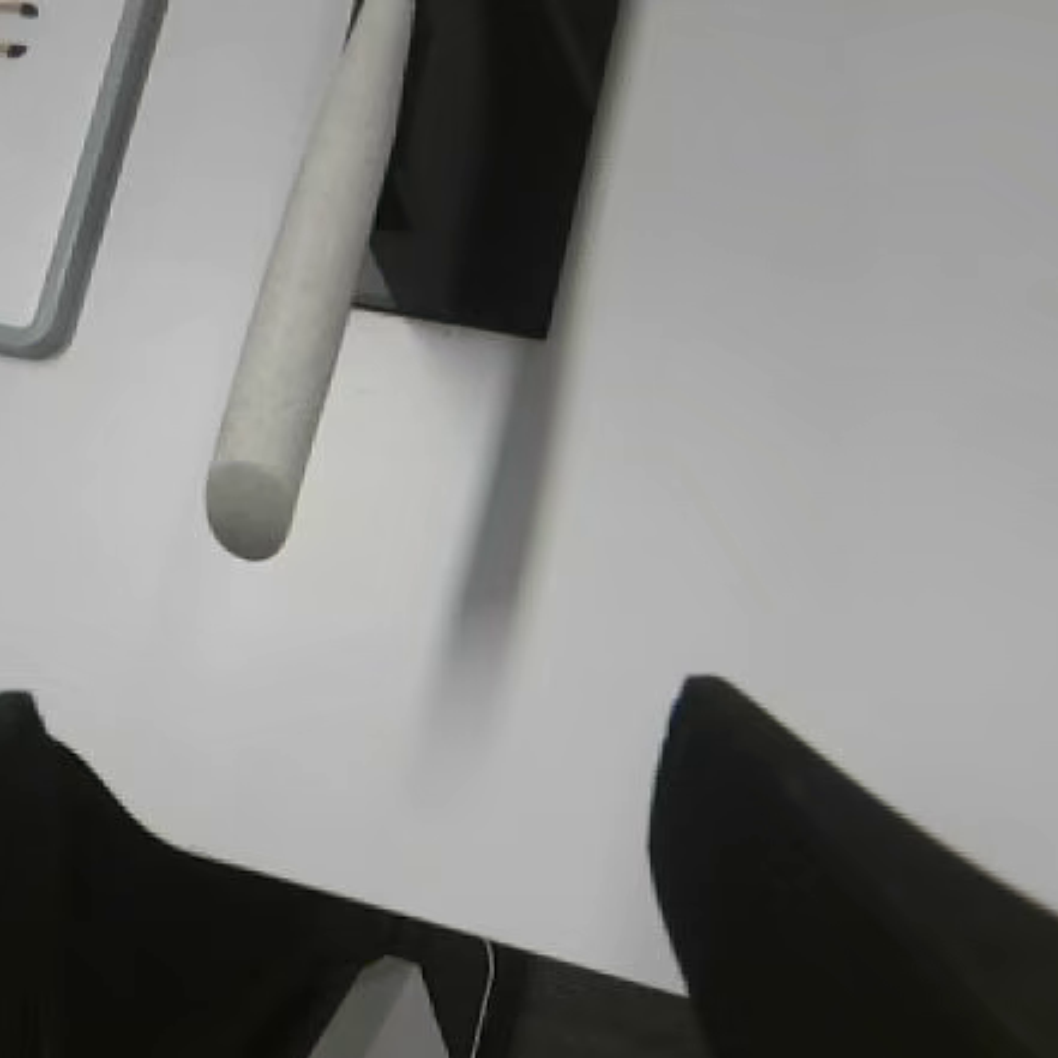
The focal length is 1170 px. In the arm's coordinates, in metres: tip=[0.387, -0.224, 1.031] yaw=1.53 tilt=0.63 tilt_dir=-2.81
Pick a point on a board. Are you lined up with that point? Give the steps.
Board: pixel (51, 238)
Spot straight below the gripper: (554, 732)
Offset right in the picture ≈ -0.165 m
Offset up in the picture ≈ 0.168 m
Picture right, in the arm's axes = (cos(yaw), sin(yaw)) = (cos(1.53), sin(1.53)) = (0.041, 0.999)
Picture up, in the arm's axes = (-sin(yaw), cos(yaw)) = (-0.999, 0.041)
Move = offset right × picture right + offset up × picture up = -0.165 × (0.041, 0.999) + 0.168 × (-0.999, 0.041) = (-0.175, -0.158) m
Goal = tip + move = (0.387, -0.224) + (-0.175, -0.158) = (0.212, -0.382) m
Distance to move = √((-0.175)² + (-0.158)²) = 0.236 m
Lined up (within 0.02 m)? 0.236 ≥ 0.02, so no
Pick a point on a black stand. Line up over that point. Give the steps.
Black stand: pixel (497, 166)
Spot straight below the gripper: (554, 732)
Offset right in the picture ≈ -0.012 m
Offset up in the picture ≈ 0.181 m
Picture right, in the arm's axes = (cos(yaw), sin(yaw)) = (cos(1.53), sin(1.53)) = (0.041, 0.999)
Picture up, in the arm's axes = (-sin(yaw), cos(yaw)) = (-0.999, 0.041)
Move = offset right × picture right + offset up × picture up = -0.012 × (0.041, 0.999) + 0.181 × (-0.999, 0.041) = (-0.181, -0.005) m
Goal = tip + move = (0.387, -0.224) + (-0.181, -0.005) = (0.206, -0.229) m
Distance to move = √((-0.181)² + (-0.005)²) = 0.181 m
Lined up before moving (within 0.02 m)? 0.181 ≥ 0.02, so no
